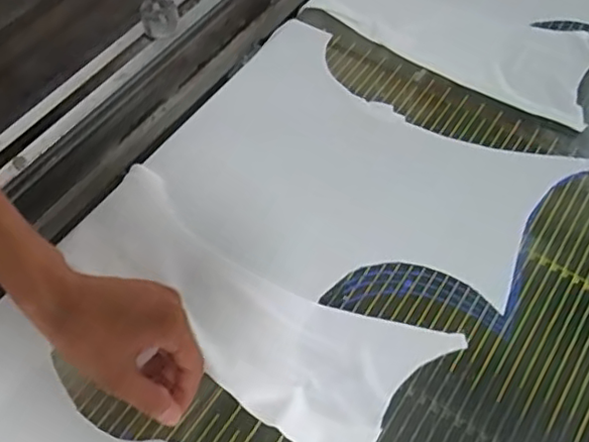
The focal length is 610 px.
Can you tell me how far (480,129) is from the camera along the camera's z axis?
0.65 m

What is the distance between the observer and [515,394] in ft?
1.64

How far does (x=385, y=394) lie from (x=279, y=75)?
35.7cm

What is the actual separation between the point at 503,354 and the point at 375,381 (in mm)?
111

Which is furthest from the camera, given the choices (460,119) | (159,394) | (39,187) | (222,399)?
(460,119)

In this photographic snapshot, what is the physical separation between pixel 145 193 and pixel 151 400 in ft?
0.71

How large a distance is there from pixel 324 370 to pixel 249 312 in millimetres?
79

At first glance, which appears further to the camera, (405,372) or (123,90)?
(123,90)

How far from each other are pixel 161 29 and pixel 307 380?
0.39m

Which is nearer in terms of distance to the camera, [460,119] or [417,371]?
[417,371]

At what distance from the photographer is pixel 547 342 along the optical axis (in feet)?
1.74

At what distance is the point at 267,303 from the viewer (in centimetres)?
52.9

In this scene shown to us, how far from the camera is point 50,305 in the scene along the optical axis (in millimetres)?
395

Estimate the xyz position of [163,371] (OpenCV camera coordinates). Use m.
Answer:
(-0.101, 0.115, 0.470)

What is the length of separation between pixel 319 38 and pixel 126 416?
45.4 centimetres

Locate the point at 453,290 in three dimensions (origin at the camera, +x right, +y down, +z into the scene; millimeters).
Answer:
(137, 60, 544)

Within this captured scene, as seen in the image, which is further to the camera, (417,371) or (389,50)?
(389,50)

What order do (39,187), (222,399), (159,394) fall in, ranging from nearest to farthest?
1. (159,394)
2. (222,399)
3. (39,187)

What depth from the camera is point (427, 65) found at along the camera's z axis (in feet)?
2.25

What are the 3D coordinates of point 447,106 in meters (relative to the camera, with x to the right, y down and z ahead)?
(0.163, -0.123, 0.663)

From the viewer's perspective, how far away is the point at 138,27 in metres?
0.65

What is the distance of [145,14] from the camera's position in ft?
2.09

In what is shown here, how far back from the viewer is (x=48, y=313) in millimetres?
396
